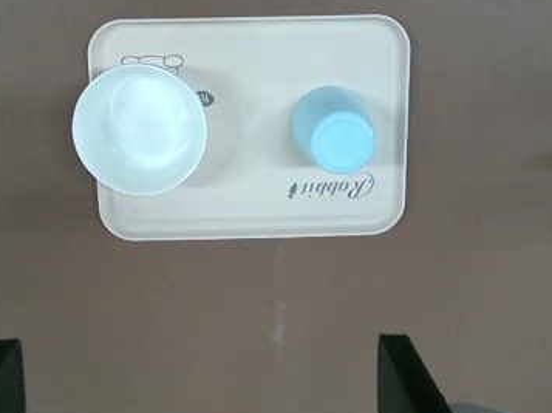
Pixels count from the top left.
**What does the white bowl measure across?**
The white bowl is roughly 4.7 in across.

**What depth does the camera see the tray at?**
The tray lies at roughly 23.9 in from the camera.

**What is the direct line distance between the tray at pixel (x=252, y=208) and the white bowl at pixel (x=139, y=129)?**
The Euclidean distance from the tray to the white bowl measures 5.5 in.

